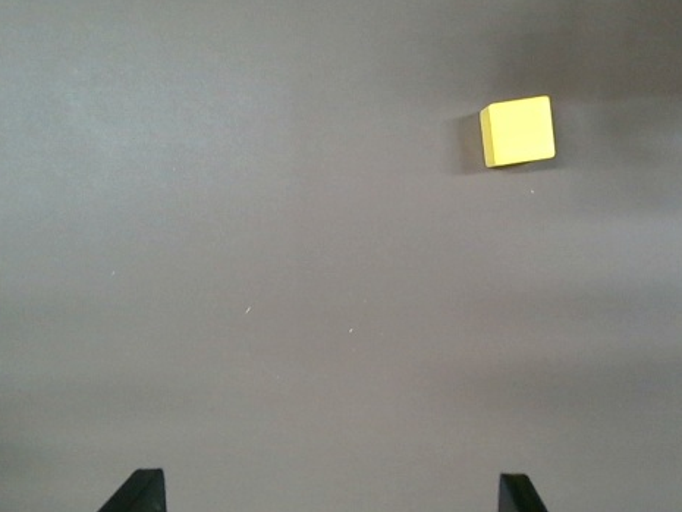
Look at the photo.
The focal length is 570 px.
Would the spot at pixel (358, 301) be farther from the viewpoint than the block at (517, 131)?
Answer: Yes.
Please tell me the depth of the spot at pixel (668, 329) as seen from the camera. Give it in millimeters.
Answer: Close to 518 mm.
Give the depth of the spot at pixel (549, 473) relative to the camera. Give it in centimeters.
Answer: 54.3 cm from the camera.
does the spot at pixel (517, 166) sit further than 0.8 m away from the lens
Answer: No.
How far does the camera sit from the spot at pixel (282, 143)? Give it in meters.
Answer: 0.524 m or so.
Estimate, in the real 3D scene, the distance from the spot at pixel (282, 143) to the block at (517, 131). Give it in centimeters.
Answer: Around 20.7 cm.
